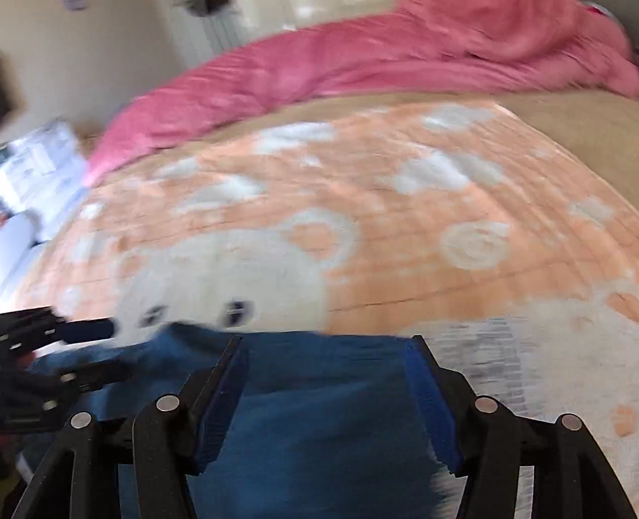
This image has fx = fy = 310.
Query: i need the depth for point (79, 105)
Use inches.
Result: 61.5 inches
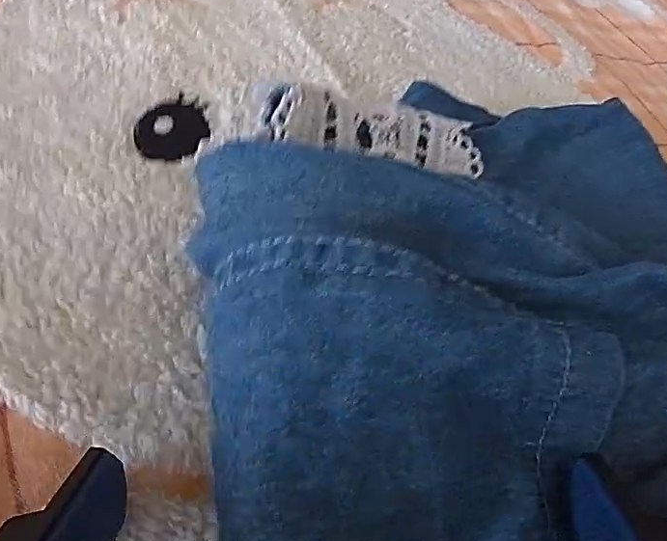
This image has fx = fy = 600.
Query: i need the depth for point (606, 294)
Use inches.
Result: 4.5 inches
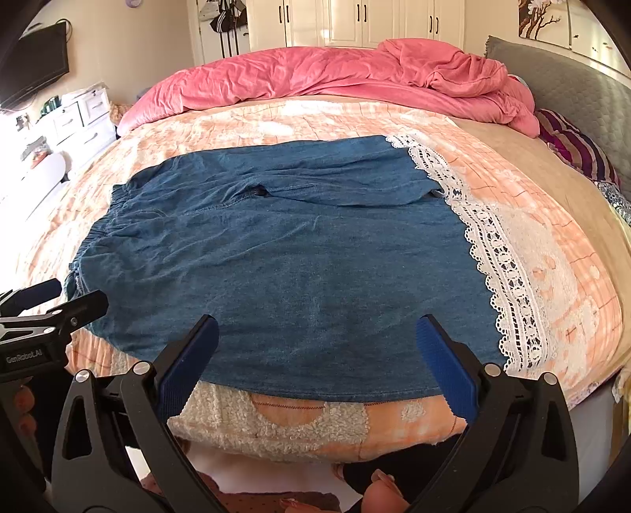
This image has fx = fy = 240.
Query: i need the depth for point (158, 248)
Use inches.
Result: 8.5 inches
